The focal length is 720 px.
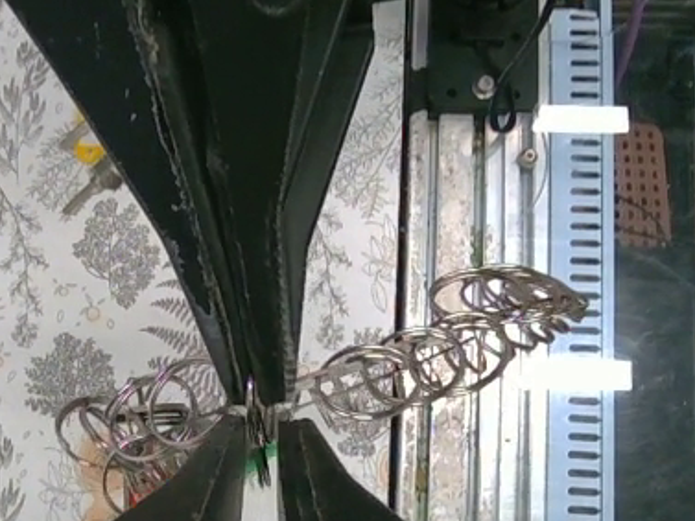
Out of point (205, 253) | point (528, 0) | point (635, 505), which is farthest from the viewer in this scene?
point (528, 0)

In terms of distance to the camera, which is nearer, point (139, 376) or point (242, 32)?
point (242, 32)

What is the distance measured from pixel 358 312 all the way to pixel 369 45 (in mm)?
321

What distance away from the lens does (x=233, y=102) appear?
99 millimetres

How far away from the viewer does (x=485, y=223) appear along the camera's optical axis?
0.475 meters

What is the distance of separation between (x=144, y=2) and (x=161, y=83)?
11 millimetres

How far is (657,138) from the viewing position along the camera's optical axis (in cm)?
49.0

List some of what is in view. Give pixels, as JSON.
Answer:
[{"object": "yellow key", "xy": [89, 153]}, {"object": "keyring", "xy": [419, 365]}]

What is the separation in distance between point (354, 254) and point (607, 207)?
0.533ft

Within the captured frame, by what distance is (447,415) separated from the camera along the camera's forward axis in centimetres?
44.5

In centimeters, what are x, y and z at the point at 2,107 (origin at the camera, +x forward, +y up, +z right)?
(49.2, 10.7, -24.1)

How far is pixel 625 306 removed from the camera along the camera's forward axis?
0.463 meters

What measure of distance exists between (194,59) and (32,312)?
1.343 ft

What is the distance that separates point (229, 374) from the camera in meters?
0.129

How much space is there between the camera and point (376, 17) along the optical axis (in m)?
0.511

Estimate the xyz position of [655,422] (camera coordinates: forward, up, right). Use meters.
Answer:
(0.445, -0.099, 0.186)

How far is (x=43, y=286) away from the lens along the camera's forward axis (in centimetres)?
46.1

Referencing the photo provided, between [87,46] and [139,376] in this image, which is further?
[139,376]
